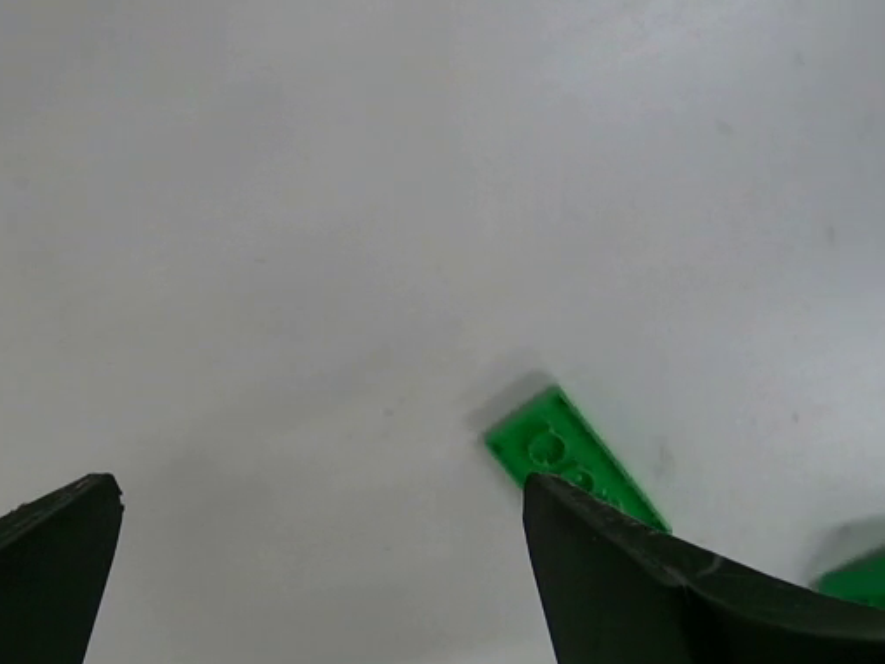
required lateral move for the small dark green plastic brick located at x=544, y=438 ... Right.
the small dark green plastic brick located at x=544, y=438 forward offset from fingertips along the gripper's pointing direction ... 62 millimeters.
